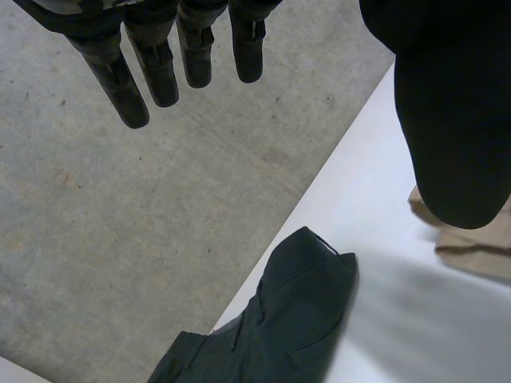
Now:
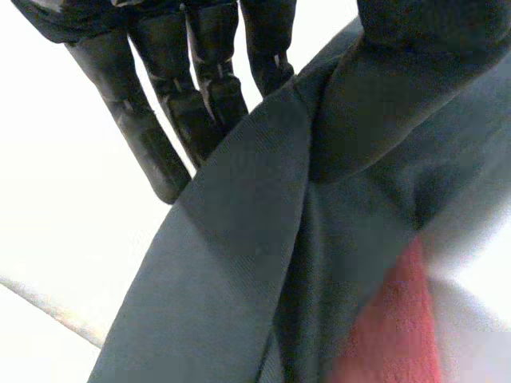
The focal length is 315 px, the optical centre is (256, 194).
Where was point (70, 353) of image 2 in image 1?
out of view
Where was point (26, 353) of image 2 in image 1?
out of view
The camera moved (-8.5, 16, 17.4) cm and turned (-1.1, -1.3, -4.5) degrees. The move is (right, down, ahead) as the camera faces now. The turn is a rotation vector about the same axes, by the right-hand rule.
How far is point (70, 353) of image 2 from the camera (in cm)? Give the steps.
In image 1: out of view, so can't triangulate
Depth ≈ 40.0 cm
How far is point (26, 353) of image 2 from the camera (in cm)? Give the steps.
In image 1: out of view, so can't triangulate
Depth ≈ 36.6 cm
